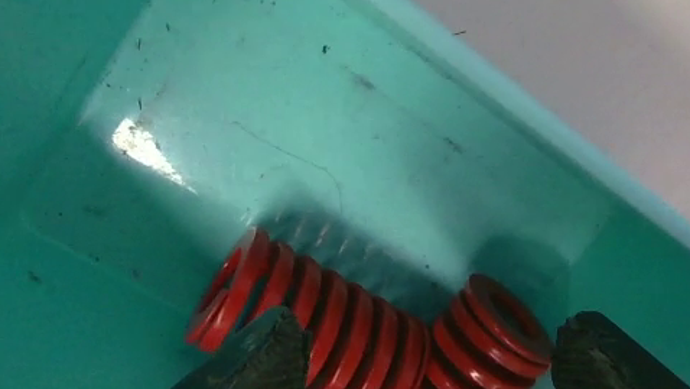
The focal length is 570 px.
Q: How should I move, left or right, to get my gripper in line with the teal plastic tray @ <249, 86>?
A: Left.
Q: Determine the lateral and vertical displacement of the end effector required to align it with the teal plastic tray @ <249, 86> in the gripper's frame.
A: 0.042 metres left, 0.025 metres up.
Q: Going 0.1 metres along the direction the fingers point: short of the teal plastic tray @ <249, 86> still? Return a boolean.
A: False
